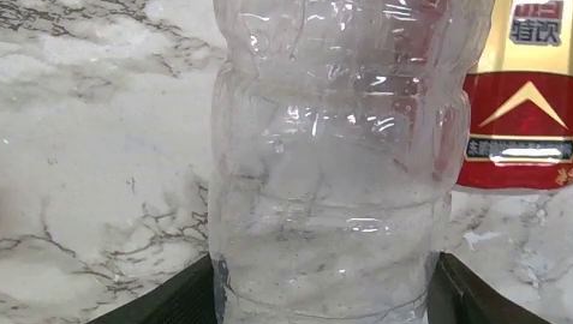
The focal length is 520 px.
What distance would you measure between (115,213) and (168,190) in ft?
0.08

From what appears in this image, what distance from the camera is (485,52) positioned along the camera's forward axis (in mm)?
152

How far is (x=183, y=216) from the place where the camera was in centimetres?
22.9

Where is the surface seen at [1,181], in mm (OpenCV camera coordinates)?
(-114, 9, 224)

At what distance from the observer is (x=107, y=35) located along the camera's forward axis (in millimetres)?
214

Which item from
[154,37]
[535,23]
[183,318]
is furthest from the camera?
[154,37]

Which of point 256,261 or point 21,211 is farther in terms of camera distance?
point 21,211

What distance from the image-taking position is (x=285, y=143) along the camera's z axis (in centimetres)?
11.8

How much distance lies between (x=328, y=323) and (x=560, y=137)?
0.10 meters

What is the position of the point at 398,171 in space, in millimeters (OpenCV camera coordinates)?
(26, 2, 118)

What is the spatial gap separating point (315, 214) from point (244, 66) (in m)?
0.04

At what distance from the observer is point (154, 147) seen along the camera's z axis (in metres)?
0.22

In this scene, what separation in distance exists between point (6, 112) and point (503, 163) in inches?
7.41

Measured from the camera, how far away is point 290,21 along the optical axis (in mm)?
122

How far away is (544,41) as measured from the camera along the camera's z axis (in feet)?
0.49

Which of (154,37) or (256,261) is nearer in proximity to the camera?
(256,261)

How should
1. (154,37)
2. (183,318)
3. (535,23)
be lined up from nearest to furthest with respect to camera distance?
(183,318) < (535,23) < (154,37)

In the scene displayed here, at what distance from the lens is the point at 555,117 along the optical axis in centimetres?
15.5

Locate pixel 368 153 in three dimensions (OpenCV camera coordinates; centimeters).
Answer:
(1.9, -0.2, 11.7)

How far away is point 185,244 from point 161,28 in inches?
3.52

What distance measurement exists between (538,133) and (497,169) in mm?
17

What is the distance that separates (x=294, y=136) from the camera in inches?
4.65
